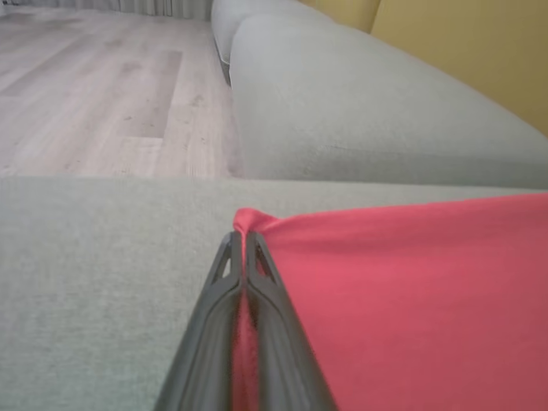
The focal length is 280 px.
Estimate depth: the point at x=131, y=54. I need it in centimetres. That's 168.6 cm.
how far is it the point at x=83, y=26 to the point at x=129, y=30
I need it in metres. Close to 0.360 m.
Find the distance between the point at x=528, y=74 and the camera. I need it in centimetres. 69.9 cm or so.
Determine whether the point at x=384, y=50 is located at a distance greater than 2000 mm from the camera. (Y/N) N
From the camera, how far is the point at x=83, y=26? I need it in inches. I'd say 81.2 in.
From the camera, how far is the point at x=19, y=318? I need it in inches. Maybe 4.8 in.
